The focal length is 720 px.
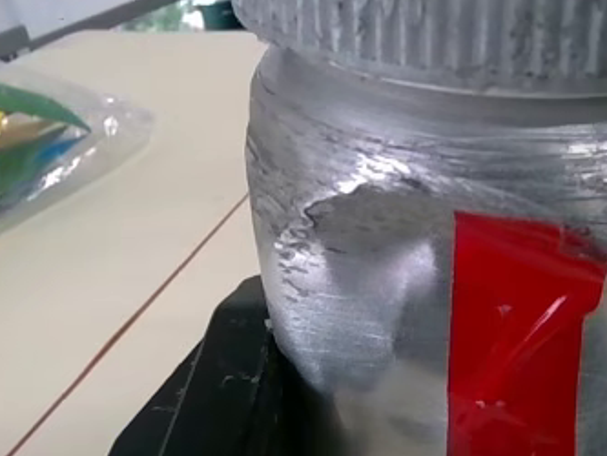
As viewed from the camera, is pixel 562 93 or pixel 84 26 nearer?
pixel 562 93

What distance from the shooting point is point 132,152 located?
19.60 inches

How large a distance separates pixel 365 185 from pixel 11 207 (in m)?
0.39

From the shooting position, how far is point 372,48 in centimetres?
5.4

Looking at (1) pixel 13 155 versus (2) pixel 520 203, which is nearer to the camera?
(2) pixel 520 203

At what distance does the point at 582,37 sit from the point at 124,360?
0.29 meters

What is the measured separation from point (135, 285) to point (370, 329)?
32.0cm

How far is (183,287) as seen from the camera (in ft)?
1.17

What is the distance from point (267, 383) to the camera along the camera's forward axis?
70 mm

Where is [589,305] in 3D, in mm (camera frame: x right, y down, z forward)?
(22, 6, 54)

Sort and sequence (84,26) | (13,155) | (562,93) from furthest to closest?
1. (84,26)
2. (13,155)
3. (562,93)

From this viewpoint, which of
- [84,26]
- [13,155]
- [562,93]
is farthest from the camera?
[84,26]

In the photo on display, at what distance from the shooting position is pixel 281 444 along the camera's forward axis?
0.239ft

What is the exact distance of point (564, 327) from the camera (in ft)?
0.18

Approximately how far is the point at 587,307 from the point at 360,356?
0.066ft

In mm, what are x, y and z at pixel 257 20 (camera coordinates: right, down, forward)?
(-4, -17, 60)

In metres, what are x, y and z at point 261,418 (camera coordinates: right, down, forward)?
(-0.004, 0.018, 0.068)

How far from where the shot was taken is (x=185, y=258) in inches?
14.99

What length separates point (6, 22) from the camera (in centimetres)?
81.2

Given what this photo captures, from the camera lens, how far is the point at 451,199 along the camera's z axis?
0.06m

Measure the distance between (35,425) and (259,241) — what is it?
25.5cm

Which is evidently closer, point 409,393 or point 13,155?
point 409,393
